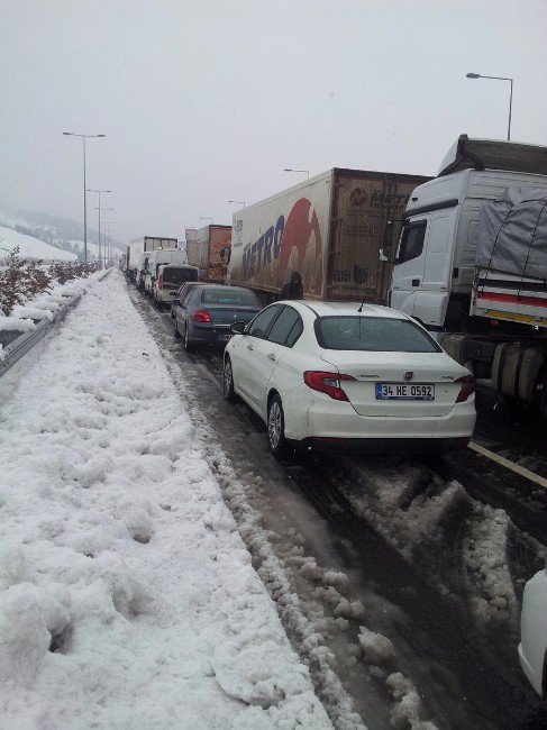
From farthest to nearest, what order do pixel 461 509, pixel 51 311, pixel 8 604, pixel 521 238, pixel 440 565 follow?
1. pixel 51 311
2. pixel 521 238
3. pixel 461 509
4. pixel 440 565
5. pixel 8 604

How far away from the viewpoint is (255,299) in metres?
13.0

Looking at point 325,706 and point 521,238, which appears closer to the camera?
point 325,706

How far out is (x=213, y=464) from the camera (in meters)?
5.46

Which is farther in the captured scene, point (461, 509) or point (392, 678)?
point (461, 509)

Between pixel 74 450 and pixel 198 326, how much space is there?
7452mm

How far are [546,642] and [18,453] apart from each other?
3.91 m

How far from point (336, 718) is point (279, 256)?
47.2ft

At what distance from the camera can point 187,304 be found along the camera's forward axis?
13.4m

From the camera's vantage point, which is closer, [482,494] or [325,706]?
[325,706]

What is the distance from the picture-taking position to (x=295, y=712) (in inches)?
93.7

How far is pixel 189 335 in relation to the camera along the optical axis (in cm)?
1238

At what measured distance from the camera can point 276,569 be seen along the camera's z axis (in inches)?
142

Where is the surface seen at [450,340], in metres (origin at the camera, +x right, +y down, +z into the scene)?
(2.67, -0.36, 8.58)

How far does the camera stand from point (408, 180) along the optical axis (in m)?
12.1

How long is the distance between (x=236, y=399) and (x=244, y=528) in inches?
159

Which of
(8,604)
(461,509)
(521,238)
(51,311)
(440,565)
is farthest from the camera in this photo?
(51,311)

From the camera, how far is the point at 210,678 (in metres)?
2.53

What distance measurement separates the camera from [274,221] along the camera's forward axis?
16922mm

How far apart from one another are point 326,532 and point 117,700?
215 cm

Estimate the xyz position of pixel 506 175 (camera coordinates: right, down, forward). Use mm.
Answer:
(3377, -2749, 8281)

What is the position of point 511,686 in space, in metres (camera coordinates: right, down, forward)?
(1.13, 1.53, 2.71)

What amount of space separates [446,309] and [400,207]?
429cm
